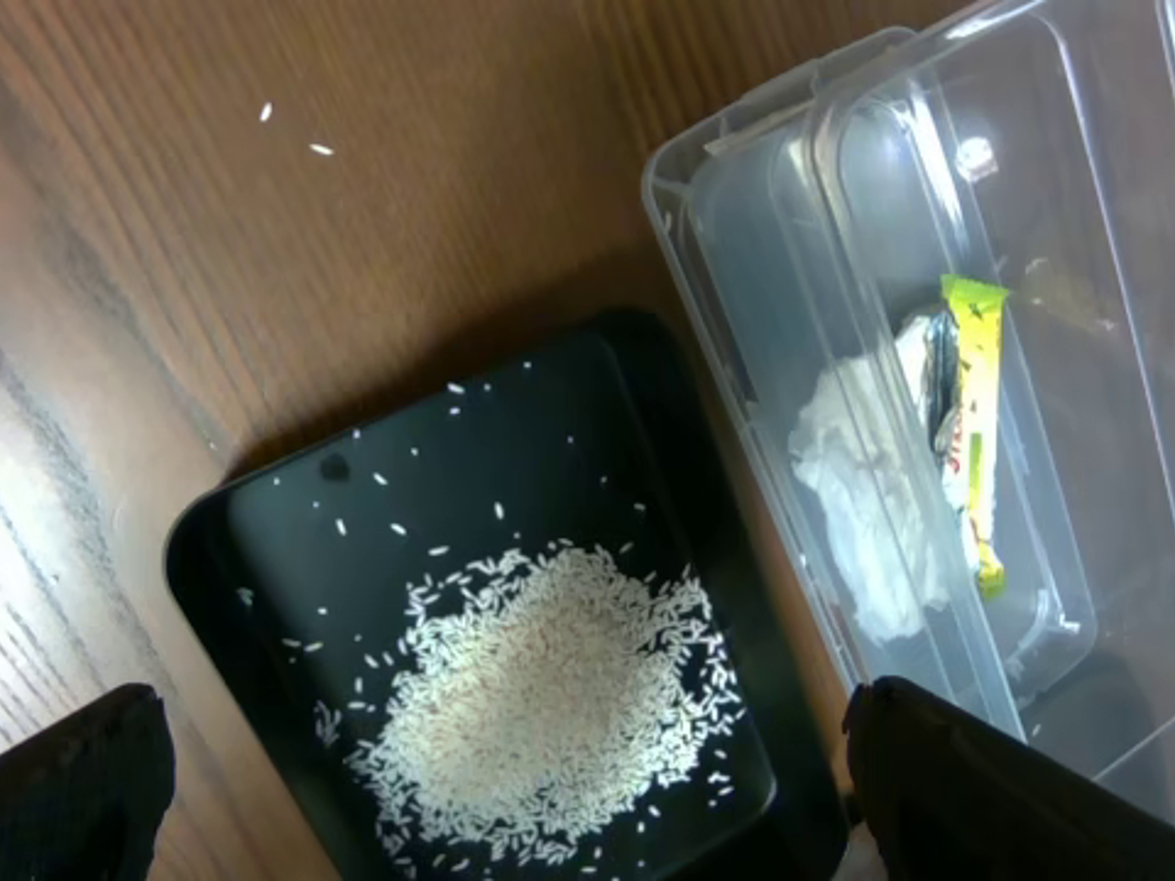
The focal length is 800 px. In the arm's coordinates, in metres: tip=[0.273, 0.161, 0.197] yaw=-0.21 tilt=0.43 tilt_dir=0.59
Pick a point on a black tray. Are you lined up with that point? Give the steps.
Black tray: at (574, 441)
Going straight down, the gripper lands at: (330, 449)
Error right in the image ≈ 0.095 m
Error up in the image ≈ 0.000 m
Image right, in the arm's axes = (cos(yaw), sin(yaw)) = (cos(-0.21), sin(-0.21)) = (0.978, -0.208)
Image up, in the arm's axes = (-sin(yaw), cos(yaw)) = (0.208, 0.978)
Move = error right × image right + error up × image up = 0.095 × (0.978, -0.208) + 0.000 × (0.208, 0.978) = (0.093, -0.020) m
New position = tip + move = (0.273, 0.161) + (0.093, -0.020) = (0.366, 0.141) m
Distance to move = √(0.093² + (-0.020)²) = 0.095 m
Lined up (within 0.02 m)? 0.095 ≥ 0.02, so no
